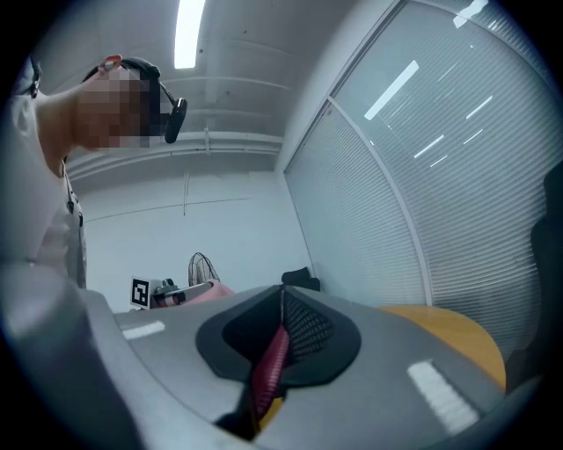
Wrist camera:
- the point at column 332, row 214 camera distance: 1118 mm.
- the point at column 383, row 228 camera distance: 717 mm.
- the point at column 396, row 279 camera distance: 640 mm.
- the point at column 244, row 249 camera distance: 1521 mm.
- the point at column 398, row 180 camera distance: 589 mm.
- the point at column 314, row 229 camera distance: 1368 mm.
